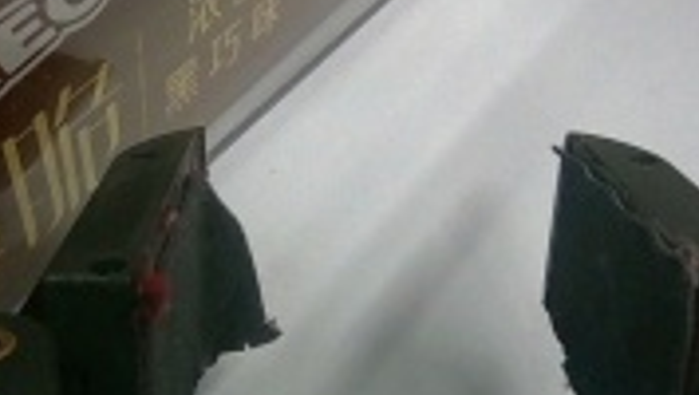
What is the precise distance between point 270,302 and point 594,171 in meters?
0.053

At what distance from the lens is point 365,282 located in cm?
12.6

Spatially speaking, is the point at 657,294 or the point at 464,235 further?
the point at 464,235

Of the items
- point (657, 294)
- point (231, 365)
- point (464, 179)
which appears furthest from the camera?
point (464, 179)

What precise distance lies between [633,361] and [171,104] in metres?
0.065

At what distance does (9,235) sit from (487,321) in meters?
0.067

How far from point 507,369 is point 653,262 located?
5.0cm

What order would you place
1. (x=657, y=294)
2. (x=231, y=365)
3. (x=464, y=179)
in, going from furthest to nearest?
(x=464, y=179) > (x=231, y=365) > (x=657, y=294)

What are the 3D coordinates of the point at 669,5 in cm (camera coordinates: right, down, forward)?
(6.2, -3.8, 17.0)

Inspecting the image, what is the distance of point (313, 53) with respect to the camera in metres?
0.145

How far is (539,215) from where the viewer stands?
0.137 metres

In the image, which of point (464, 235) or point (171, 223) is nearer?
point (171, 223)

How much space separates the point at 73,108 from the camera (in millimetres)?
94

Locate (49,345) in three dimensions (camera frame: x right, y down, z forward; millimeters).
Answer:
(-23, 11, 66)

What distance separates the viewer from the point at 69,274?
0.220ft

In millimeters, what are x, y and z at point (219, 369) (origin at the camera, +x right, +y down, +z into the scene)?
(-18, 23, 116)

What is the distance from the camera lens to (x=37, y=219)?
9.7cm

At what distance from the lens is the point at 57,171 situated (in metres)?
0.098

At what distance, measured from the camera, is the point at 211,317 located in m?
0.091

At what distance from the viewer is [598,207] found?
85 millimetres

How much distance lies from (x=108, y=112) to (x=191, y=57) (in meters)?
0.016

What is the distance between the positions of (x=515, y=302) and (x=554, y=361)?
10mm

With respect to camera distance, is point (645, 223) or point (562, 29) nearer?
point (645, 223)
